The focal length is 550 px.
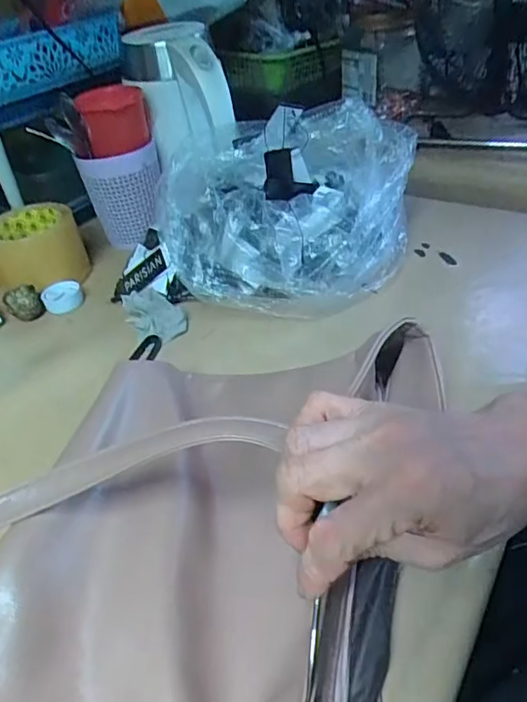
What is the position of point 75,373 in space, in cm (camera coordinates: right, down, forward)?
(-17.9, 2.2, 52.6)

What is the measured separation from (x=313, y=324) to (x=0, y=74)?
0.471m

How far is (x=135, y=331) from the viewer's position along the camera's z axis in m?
0.548

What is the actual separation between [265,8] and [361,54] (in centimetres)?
20.3

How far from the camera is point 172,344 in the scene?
53.3cm

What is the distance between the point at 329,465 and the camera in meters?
0.235

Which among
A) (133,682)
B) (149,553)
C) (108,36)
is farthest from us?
(108,36)

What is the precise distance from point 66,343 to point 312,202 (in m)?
0.284

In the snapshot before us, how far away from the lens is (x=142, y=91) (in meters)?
0.645

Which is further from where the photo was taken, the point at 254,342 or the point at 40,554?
the point at 254,342

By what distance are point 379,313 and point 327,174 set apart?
0.197 metres

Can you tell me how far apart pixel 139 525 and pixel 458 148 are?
80.3 centimetres

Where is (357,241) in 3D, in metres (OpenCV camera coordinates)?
(0.092, -0.108, 0.540)

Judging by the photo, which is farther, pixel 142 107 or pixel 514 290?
pixel 142 107

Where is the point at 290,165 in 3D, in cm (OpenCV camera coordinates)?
(2.9, -20.2, 59.9)

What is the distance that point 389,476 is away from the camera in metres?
0.220

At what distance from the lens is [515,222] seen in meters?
0.652

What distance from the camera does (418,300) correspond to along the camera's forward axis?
54.1cm

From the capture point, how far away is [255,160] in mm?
612

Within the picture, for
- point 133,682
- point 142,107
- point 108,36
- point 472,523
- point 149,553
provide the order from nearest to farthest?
point 472,523
point 133,682
point 149,553
point 142,107
point 108,36

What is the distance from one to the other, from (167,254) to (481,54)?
67.1 centimetres

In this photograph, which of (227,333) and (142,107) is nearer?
(227,333)

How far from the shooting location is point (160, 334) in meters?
0.536
